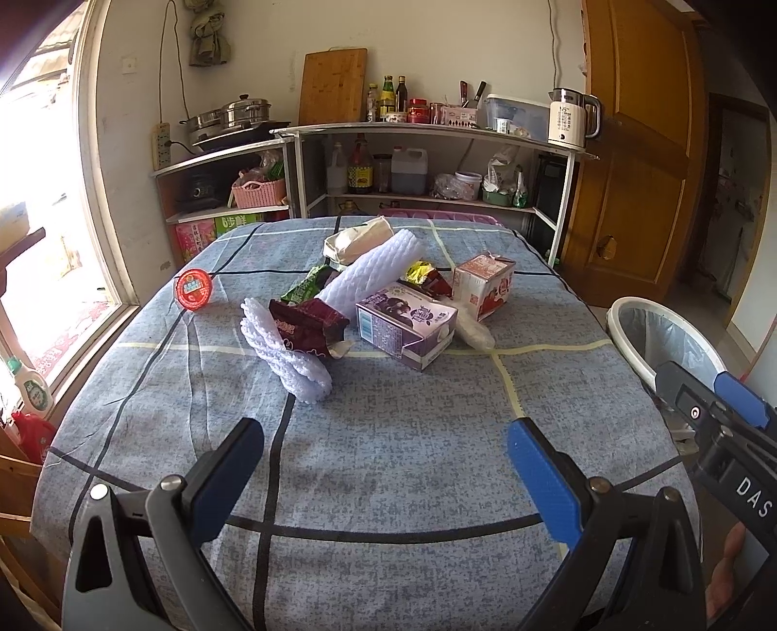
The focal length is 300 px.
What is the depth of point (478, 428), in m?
0.192
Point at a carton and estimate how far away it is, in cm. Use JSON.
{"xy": [400, 321], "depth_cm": 23.0}
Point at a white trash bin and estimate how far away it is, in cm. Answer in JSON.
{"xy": [632, 318], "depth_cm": 35.0}
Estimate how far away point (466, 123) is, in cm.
103.8
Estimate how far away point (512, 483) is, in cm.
15.6
